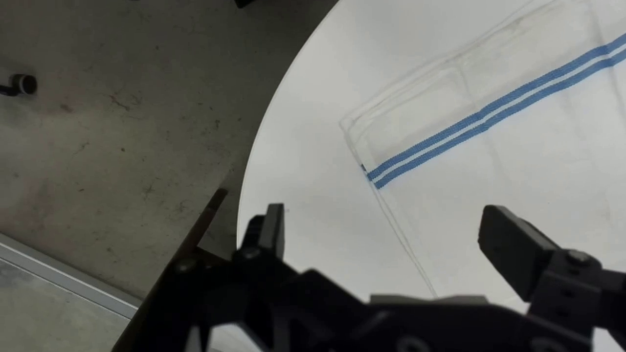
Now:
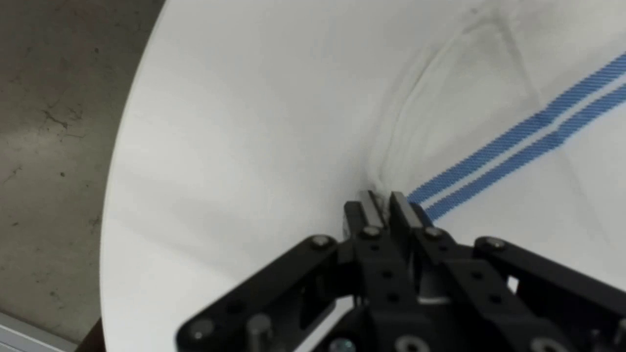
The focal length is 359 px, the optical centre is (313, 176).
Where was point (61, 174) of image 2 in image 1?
[122, 149]
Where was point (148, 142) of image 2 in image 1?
[278, 130]
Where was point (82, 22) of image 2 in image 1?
[146, 23]
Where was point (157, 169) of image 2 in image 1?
[281, 145]
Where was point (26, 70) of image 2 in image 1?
[97, 62]
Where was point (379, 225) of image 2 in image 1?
on the gripper
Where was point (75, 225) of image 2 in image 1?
[130, 192]
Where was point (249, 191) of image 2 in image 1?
[328, 158]
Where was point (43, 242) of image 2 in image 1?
[103, 206]
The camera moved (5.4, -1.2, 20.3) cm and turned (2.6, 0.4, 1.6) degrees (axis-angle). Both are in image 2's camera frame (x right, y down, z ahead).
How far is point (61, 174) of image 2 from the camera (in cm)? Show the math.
Same point in image 1: (122, 149)
Lens distortion: small
Without the rotation = (122, 149) rotated by (-2.6, -0.4, -1.6) degrees = (119, 171)
Disparity in x = 119 - 61 = 58 px
Pixels from centre = 119 - 313 = -194 px
Depth = (focal length · move right - pixels from centre · move ahead) / disparity = (359 · 5.4 - (-194) · 20.3) / 58 = (1938.6 - (-3938.2)) / 58 = 5876.8 / 58 = 101.3 cm
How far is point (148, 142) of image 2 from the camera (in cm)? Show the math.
Same point in image 1: (278, 130)
Lens distortion: small
Without the rotation = (278, 130) rotated by (-2.6, -0.4, -1.6) degrees = (275, 147)
Disparity in x = 275 - 148 = 127 px
Pixels from centre = 275 - 313 = -38 px
Depth = (focal length · move right - pixels from centre · move ahead) / disparity = (359 · 5.4 - (-38) · 20.3) / 127 = (1938.6 - (-771.4)) / 127 = 2710 / 127 = 21.3 cm
